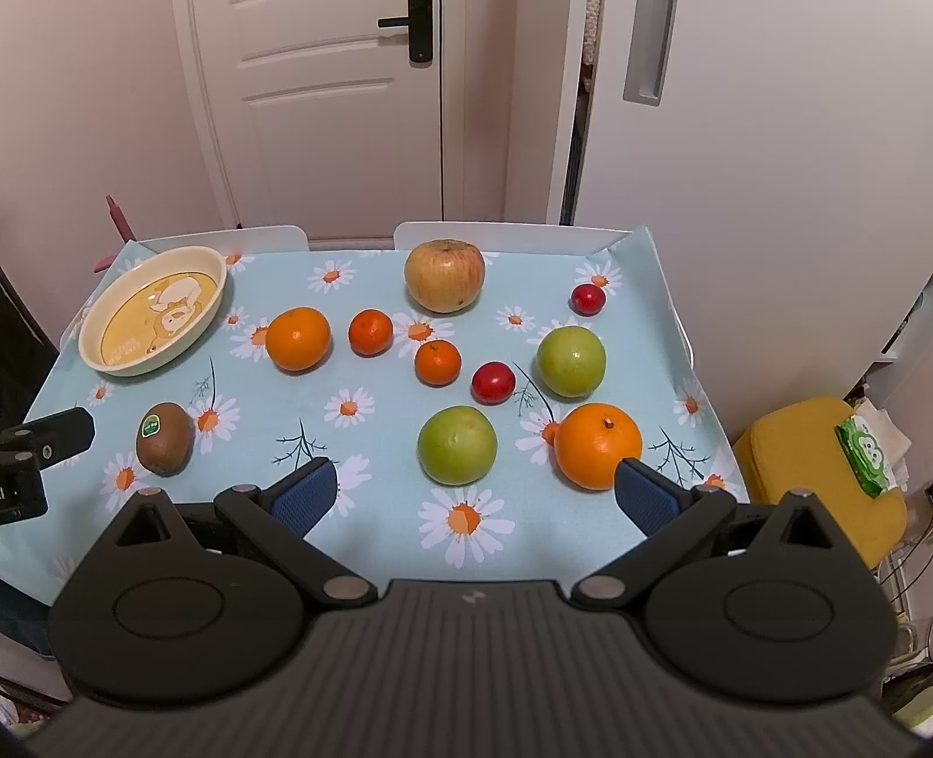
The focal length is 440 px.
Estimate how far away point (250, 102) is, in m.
1.064
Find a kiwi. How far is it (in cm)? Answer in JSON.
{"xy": [167, 430], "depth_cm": 27.4}
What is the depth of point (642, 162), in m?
0.464
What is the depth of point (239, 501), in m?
0.081
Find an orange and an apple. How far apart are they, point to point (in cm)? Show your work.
Orange: at (597, 435), depth ≈ 27.0 cm
Apple: at (458, 443), depth ≈ 27.1 cm
Difference across the image ≈ 9.0 cm
Depth difference = 27.1 - 27.0 = 0.1 cm
Total distance = √(difference across the image² + depth difference²) = √(9.0² + 0.1²) = 9.0 cm
